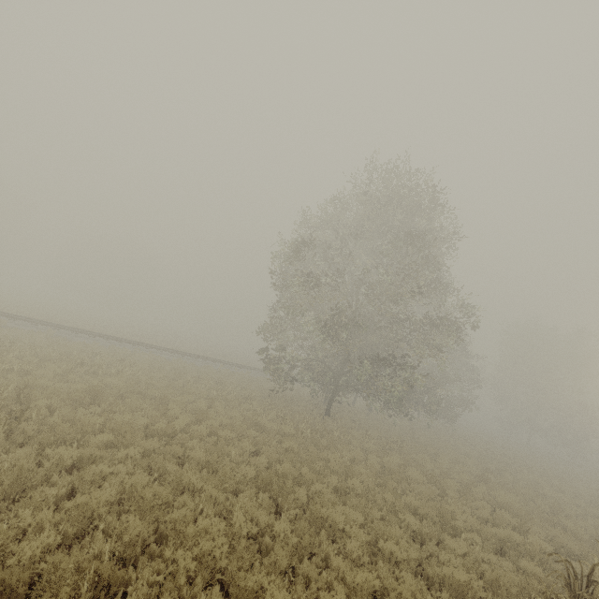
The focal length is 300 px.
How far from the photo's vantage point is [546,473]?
2441 cm

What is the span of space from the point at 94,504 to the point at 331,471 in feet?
26.1

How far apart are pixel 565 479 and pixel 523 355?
21746 mm

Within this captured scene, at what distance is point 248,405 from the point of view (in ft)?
55.1

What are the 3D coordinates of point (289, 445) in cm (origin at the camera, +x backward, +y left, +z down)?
(-1234, 40, 603)

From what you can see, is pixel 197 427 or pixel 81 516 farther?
pixel 197 427

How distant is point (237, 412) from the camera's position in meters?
14.6

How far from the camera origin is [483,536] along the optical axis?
30.6 feet

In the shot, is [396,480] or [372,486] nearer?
[372,486]

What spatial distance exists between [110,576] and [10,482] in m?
3.28

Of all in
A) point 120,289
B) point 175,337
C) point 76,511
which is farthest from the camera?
point 120,289

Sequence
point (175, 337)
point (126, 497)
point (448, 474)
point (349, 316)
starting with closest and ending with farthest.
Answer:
point (126, 497) < point (448, 474) < point (349, 316) < point (175, 337)

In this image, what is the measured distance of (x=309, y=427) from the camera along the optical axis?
15492 millimetres

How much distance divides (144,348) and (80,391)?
16381 mm

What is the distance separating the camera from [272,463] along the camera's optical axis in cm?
1061

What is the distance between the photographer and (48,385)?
36.7 ft

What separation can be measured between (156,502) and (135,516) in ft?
1.88

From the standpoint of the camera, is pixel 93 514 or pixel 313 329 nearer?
pixel 93 514

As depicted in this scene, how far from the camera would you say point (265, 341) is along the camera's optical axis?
931 inches

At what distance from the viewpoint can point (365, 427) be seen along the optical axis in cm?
2114

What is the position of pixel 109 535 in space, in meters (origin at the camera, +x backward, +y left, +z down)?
(-5.41, 3.42, 4.27)
